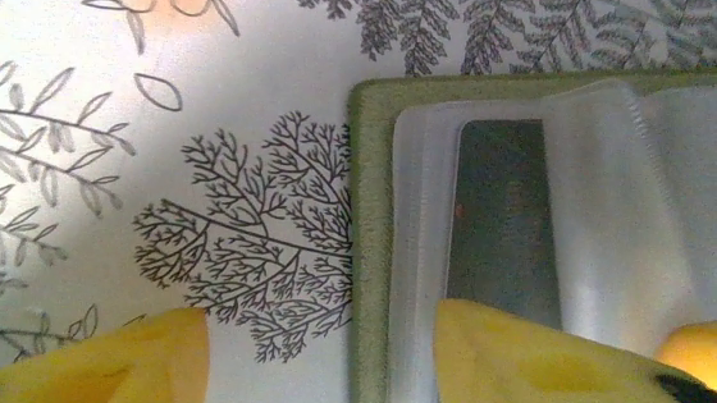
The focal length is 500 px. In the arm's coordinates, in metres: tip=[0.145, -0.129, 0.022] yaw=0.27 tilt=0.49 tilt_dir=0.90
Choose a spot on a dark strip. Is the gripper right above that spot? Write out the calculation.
Dark strip: pixel (506, 221)
Where the gripper would land: (297, 299)
Error right in the image ≈ 0.045 m
Error up in the image ≈ 0.015 m
Image right, in the arm's axes = (cos(yaw), sin(yaw)) = (cos(0.27), sin(0.27)) = (0.964, 0.267)
Image up, in the arm's axes = (-sin(yaw), cos(yaw)) = (-0.267, 0.964)
Move = error right × image right + error up × image up = 0.045 × (0.964, 0.267) + 0.015 × (-0.267, 0.964) = (0.039, 0.026) m
Goal = tip + move = (0.145, -0.129) + (0.039, 0.026) = (0.184, -0.103) m
Length of the move = √(0.039² + 0.026²) = 0.047 m
Lined up (within 0.02 m)? 0.047 ≥ 0.02, so no
